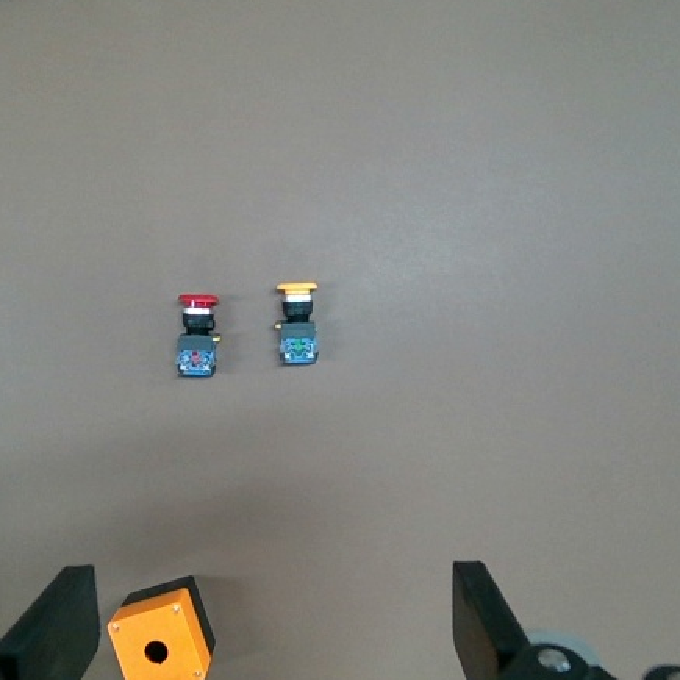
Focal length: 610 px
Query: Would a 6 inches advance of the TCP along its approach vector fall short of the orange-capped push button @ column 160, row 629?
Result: yep
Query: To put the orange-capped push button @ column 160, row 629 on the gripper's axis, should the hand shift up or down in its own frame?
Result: Shift down.
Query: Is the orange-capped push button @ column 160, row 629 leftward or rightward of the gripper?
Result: Should be left.
